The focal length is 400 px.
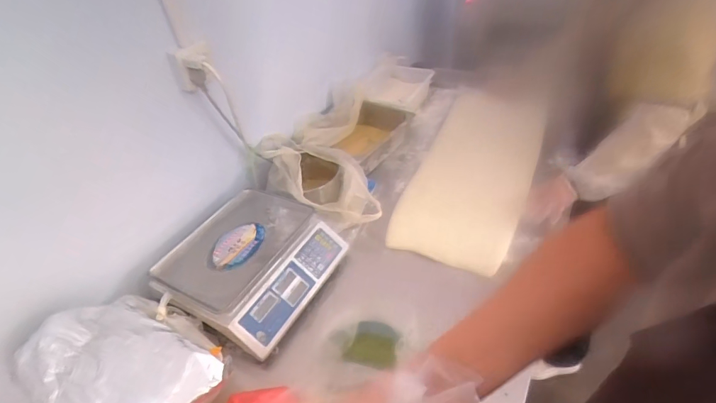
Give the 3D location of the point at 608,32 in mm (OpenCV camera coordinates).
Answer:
(614, -413, 983)

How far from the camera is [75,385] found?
25.00 inches

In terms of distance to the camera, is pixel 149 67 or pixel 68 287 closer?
pixel 149 67

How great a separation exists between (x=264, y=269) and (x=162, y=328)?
22.7 centimetres

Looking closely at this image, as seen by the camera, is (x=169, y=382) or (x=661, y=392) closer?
(x=661, y=392)

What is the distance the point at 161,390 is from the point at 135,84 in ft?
2.06

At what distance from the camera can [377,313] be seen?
2.701 ft

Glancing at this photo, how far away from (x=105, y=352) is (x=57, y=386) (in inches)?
3.06

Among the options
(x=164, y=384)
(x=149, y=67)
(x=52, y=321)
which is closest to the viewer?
(x=164, y=384)

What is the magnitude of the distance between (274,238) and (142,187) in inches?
14.79

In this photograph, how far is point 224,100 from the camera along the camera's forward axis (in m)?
0.94

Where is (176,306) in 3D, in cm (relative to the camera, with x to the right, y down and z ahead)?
(-37.6, 21.6, 83.0)

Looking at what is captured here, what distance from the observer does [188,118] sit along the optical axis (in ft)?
3.12

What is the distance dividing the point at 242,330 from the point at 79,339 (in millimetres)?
273

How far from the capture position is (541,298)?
39.2 cm

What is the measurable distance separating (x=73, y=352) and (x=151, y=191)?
1.477 ft

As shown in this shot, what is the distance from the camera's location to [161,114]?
0.93 meters

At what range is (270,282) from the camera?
2.829ft

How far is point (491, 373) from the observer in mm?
388

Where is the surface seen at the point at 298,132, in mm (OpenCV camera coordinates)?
(-193, -222, 1290)

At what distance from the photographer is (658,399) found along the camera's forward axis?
0.27 metres

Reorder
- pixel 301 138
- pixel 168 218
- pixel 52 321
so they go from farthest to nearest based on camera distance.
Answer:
pixel 301 138 > pixel 168 218 > pixel 52 321

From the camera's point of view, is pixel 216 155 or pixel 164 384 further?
pixel 216 155
